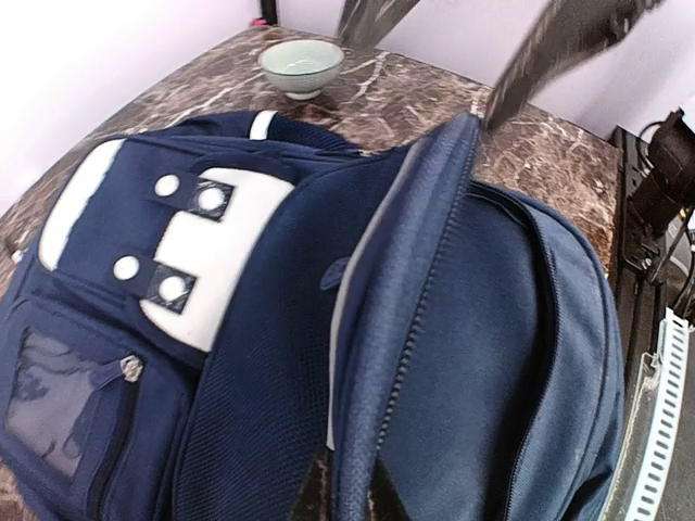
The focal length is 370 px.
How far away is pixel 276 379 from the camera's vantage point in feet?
0.49

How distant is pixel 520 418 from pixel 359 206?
0.13 m

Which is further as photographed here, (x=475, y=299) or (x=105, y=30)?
(x=105, y=30)

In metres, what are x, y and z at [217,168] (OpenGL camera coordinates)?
(-0.081, 0.063, -0.239)

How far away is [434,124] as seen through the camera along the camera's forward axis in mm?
448

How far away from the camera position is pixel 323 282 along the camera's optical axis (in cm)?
16.8

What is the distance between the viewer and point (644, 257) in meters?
0.33

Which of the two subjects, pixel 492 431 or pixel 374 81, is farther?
pixel 374 81

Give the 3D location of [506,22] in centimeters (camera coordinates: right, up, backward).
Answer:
(26.9, 38.4, -47.1)

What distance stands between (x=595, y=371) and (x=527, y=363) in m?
0.04

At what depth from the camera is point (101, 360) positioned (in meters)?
0.19

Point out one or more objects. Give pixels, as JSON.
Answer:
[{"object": "pale bowl", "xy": [301, 66]}]

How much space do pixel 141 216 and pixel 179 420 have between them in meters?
0.14

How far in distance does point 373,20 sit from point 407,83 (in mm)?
453

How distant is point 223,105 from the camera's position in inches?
18.76

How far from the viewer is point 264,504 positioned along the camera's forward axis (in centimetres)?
12.2

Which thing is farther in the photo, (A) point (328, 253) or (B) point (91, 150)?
(B) point (91, 150)

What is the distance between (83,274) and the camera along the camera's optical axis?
20.8cm
